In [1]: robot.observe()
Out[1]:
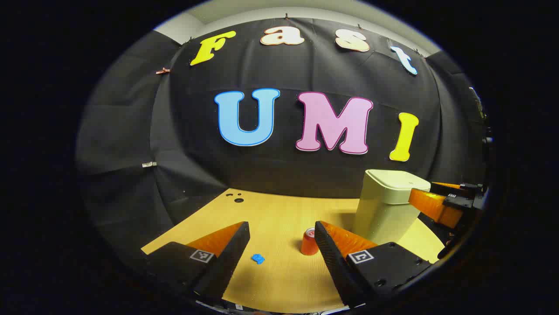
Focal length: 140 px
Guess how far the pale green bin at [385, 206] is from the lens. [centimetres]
25.6cm
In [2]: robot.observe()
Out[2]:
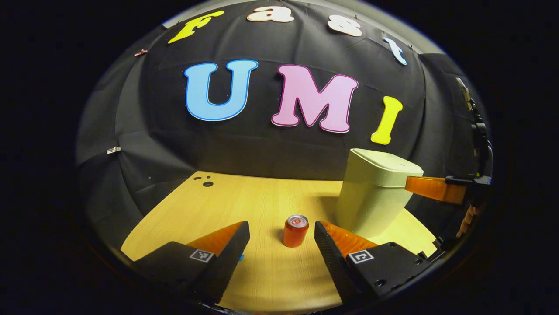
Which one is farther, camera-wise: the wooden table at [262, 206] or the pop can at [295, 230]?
The wooden table
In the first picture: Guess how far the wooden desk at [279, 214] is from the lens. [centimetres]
61.4cm
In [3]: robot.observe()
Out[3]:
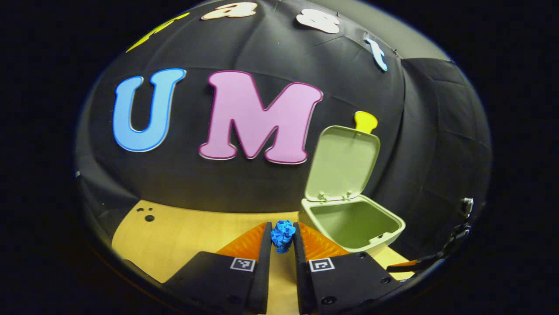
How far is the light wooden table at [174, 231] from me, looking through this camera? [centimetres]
36.4cm
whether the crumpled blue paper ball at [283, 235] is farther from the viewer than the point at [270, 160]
Nope
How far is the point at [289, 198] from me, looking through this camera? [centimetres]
57.9cm
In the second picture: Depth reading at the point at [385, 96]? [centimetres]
46.4cm
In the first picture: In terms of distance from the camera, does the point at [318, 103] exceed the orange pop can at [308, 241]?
Yep
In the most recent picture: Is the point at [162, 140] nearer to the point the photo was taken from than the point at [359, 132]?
Nope
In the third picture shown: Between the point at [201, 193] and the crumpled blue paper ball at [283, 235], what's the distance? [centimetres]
48.7cm
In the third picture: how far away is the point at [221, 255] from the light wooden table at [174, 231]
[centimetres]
54.3cm
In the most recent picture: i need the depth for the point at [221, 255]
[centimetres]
6.1cm
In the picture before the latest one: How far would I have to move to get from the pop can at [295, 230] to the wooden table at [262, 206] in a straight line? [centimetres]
24.6cm
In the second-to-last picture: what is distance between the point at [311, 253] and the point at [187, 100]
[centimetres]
80.2cm
